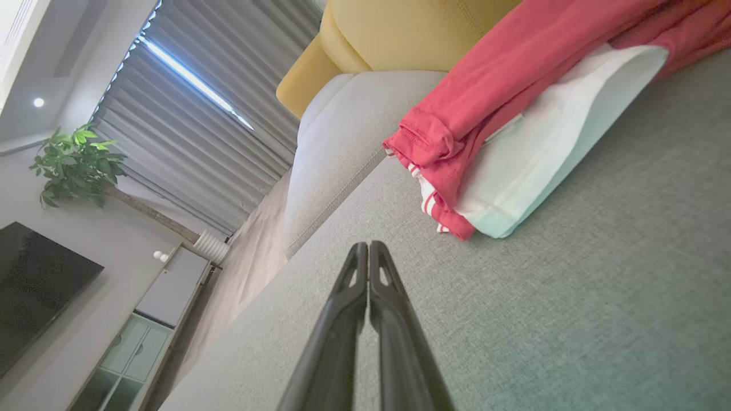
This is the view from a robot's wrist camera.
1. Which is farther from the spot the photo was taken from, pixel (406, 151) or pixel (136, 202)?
My answer is pixel (136, 202).
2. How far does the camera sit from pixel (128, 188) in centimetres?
Pixel (128, 188) sits about 331 centimetres away.
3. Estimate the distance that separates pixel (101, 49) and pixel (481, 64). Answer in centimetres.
Around 421 centimetres, point to point.
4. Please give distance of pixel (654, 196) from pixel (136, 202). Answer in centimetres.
I get 381 centimetres.
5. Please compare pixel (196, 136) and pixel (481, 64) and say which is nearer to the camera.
Pixel (481, 64) is in front.
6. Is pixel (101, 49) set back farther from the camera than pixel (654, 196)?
yes
